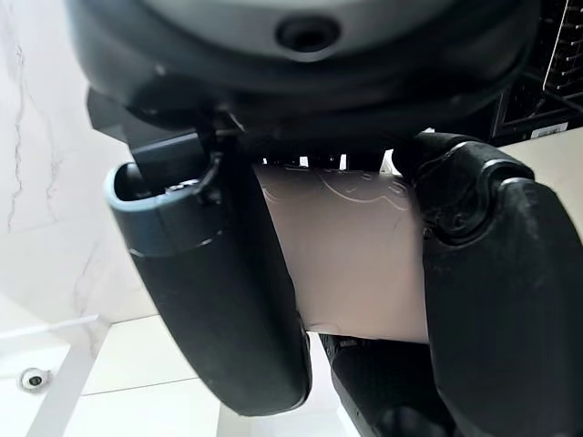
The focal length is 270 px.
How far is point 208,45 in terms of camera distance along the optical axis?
4.5 cm

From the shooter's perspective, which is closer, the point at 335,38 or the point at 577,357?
the point at 335,38

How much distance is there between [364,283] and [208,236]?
0.045 m

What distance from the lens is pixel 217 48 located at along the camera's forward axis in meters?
0.046

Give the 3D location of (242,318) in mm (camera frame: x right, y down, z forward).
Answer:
(-12, 22, 68)

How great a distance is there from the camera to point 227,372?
0.070 meters

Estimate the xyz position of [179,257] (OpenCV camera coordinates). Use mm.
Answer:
(-25, 6, 61)

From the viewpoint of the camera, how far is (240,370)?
7.0 cm

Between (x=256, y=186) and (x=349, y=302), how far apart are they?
0.042 metres

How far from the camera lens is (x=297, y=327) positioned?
7.6 centimetres

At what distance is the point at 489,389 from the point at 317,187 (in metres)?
0.073

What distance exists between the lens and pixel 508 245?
74 mm

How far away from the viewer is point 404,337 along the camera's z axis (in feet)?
0.278

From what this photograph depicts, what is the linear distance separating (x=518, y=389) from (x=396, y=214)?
0.056 m

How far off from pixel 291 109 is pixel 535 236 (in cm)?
7.1

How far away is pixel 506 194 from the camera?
0.073 meters

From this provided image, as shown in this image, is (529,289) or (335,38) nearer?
(335,38)

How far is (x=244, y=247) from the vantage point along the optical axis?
6.5 cm

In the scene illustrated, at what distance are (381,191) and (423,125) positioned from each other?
2.0 cm

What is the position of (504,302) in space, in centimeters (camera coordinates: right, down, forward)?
(5.8, 2.0, 7.5)
